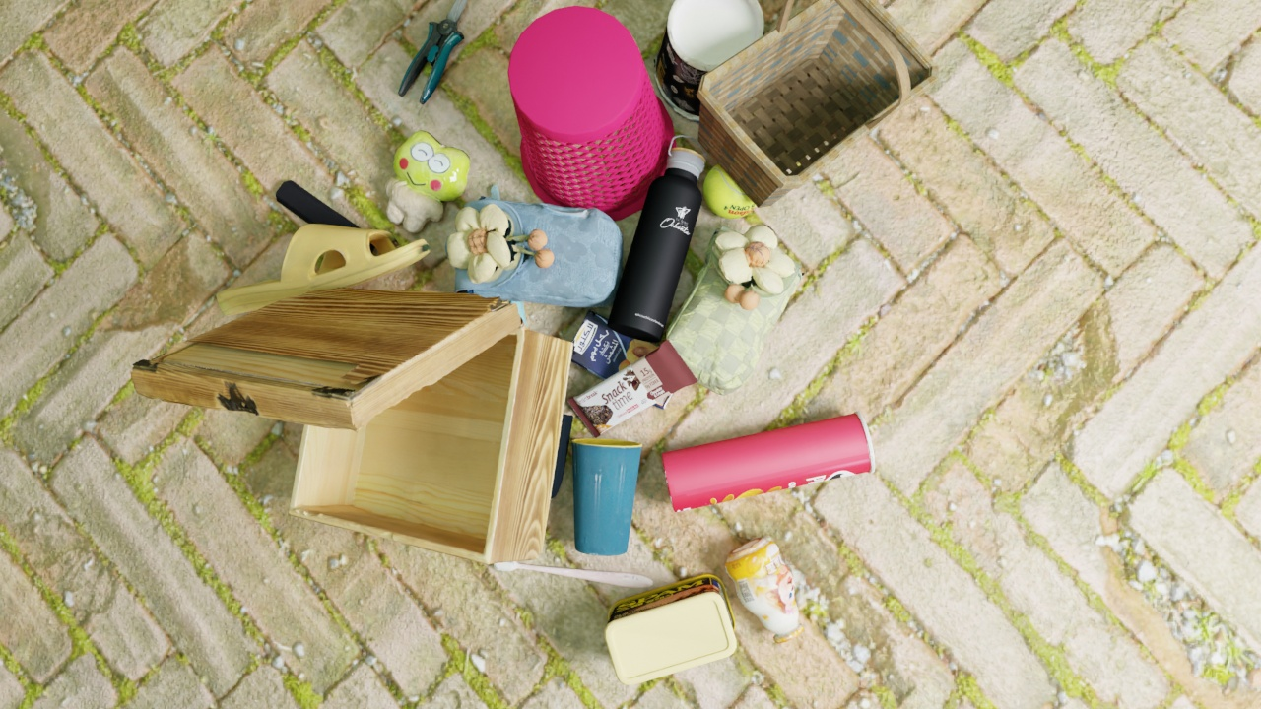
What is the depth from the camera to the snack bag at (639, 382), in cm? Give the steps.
Edge pixels: (582, 421), (683, 360)
Actual size across the line of sight ~ 13.0 cm
Apparent size = sqrt((683 - 582)**2 + (421 - 360)**2) = 118 px
Focal length ~ 900 px
Distance from the camera = focal length * actual size / apparent size = 900 * 13.0 / 118 = 99.2 cm
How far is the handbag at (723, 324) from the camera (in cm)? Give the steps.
Edge pixels: (794, 260), (729, 392)
Actual size across the line of sight ~ 15.8 cm
Apparent size = sqrt((794 - 729)**2 + (392 - 260)**2) = 147 px
Distance from the camera = focal length * actual size / apparent size = 900 * 15.8 / 147 = 96.7 cm
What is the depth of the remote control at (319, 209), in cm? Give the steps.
Edge pixels: (287, 180), (357, 228)
Actual size across the line of sight ~ 10.1 cm
Apparent size = sqrt((357 - 287)**2 + (228 - 180)**2) = 85 px
Distance from the camera = focal length * actual size / apparent size = 900 * 10.1 / 85 = 106.9 cm
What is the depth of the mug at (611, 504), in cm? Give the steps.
Edge pixels: (606, 438), (606, 555)
Actual size across the line of sight ~ 13.0 cm
Apparent size = 555 - 438 = 117 px
Distance from the camera = focal length * actual size / apparent size = 900 * 13.0 / 117 = 100.0 cm
